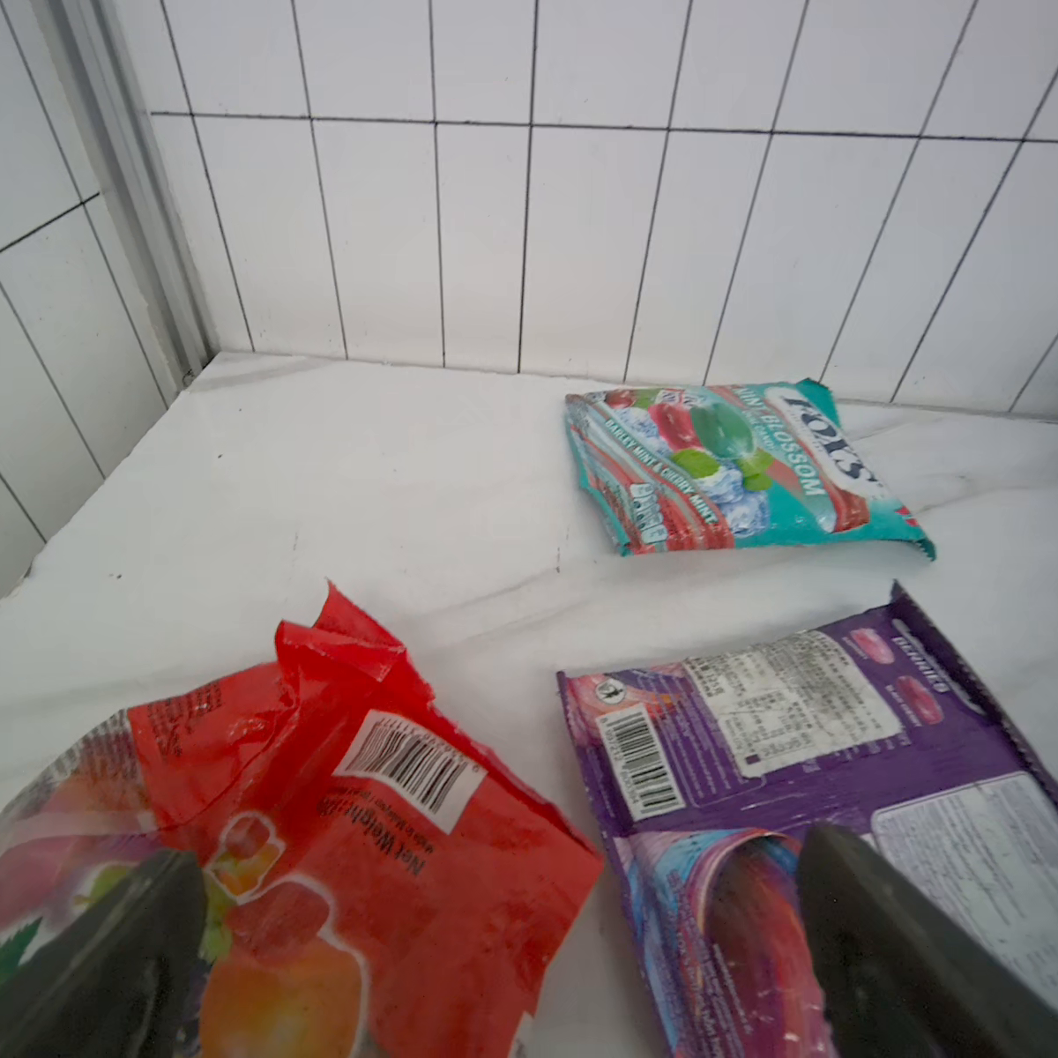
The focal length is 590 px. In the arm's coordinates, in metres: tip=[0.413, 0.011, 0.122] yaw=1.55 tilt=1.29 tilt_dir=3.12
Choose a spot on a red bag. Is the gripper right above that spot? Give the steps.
Red bag: at (398, 879)
Spot straight below the gripper: (464, 966)
Offset right in the image ≈ -0.016 m
Offset up in the image ≈ 0.018 m
Image right, in the arm's axes = (cos(yaw), sin(yaw)) = (cos(1.55), sin(1.55)) = (0.021, 1.000)
Image up, in the arm's axes = (-sin(yaw), cos(yaw)) = (-1.000, 0.021)
Move = offset right × image right + offset up × image up = -0.016 × (0.021, 1.000) + 0.018 × (-1.000, 0.021) = (-0.018, -0.016) m
Goal = tip + move = (0.413, 0.011) + (-0.018, -0.016) = (0.395, -0.005) m
Length of the move = √((-0.018)² + (-0.016)²) = 0.024 m
Lined up (within 0.02 m)? 0.024 ≥ 0.02, so no
